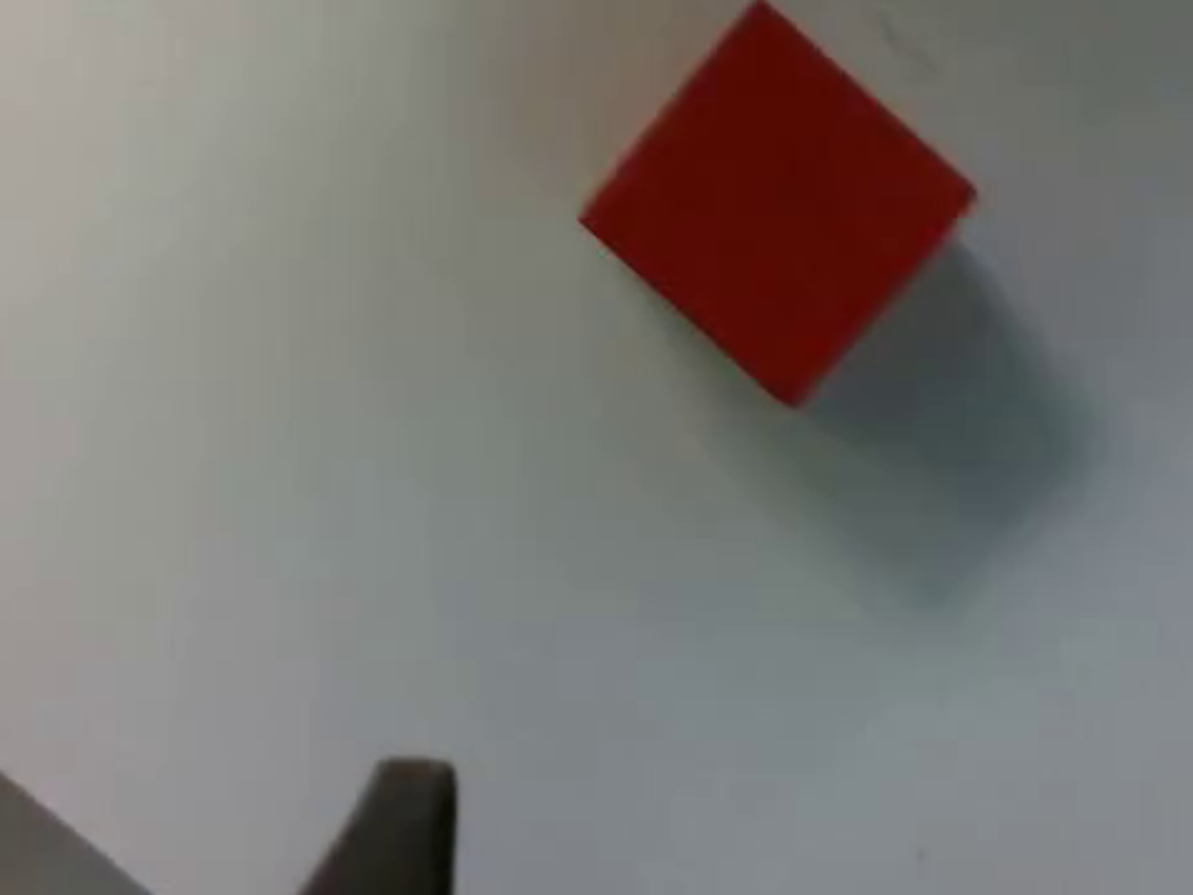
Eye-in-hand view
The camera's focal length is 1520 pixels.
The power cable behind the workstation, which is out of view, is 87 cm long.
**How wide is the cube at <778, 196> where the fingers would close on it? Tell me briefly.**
Probably around 5.1 centimetres.

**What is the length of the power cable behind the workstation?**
The power cable is 87 cm long.

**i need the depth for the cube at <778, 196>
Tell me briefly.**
Depth: 25.9 centimetres.

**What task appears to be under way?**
Possibly reaching for a block

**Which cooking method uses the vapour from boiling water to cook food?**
Steaming

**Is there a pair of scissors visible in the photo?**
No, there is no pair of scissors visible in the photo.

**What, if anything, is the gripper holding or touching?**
The gripper does not appear to be holding or touching anything.

